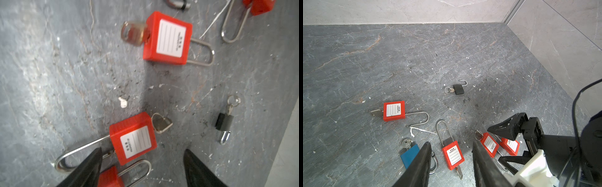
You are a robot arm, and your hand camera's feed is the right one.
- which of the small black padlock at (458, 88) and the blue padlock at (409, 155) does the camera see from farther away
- the small black padlock
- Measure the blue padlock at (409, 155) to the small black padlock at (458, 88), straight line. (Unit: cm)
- 21.0 cm
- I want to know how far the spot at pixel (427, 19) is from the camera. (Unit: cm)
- 47.7 cm
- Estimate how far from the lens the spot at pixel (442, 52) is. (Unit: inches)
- 16.2 in
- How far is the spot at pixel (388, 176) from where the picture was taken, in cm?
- 21.0 cm
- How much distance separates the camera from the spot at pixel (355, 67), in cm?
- 28.7 cm
